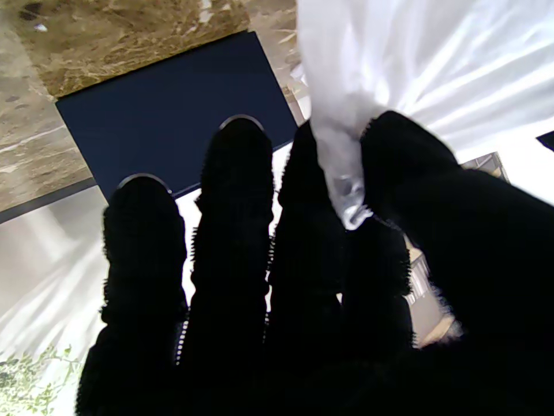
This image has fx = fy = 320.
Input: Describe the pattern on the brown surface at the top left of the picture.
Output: Mottled, marble-like veining
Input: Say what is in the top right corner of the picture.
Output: It is a thin, white, translucent sheet or bag with creases.
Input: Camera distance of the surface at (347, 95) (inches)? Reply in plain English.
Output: 3.6 in from the camera.
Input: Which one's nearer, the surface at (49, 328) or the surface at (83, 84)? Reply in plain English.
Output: The nearer one is the surface at (83, 84).
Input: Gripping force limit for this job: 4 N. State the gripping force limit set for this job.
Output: The gripping force limit is 4 N.
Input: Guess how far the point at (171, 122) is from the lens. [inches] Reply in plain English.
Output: About 7.6 in from the camera.
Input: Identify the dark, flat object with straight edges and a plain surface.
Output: It is a plain dark rectangular panel or box.
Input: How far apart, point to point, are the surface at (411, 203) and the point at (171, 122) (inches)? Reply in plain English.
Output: Around 6.4 in, point to point.
